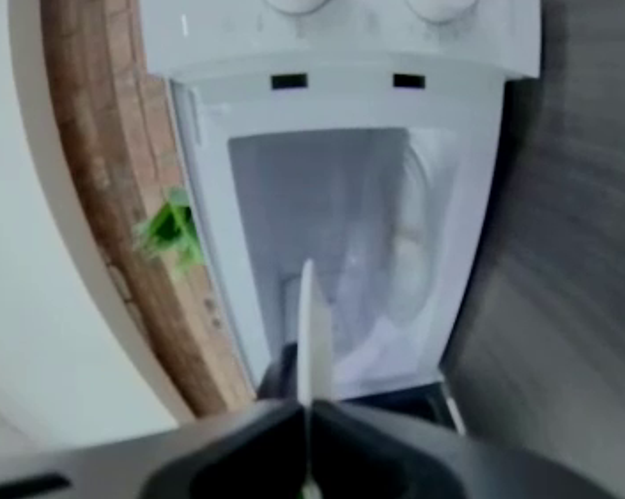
1. At what distance from the camera does the spot at pixel (151, 84) appear, in inches?
17.3 inches
2. What's farther from the viewpoint: the spot at pixel (96, 264) or the spot at pixel (154, 236)?
the spot at pixel (96, 264)
3. What's nearer the camera in this picture, the spot at pixel (310, 59) or the spot at pixel (443, 381)?
the spot at pixel (310, 59)
4. I'd like the distance from the camera to the spot at pixel (354, 361). Measure in inches.
13.2 inches
5. The spot at pixel (443, 381) to the spot at pixel (151, 84), how far, in inches?
27.9 inches
6. Find the distance between the spot at pixel (491, 207) and the camera. Measure in inches.
8.8 inches
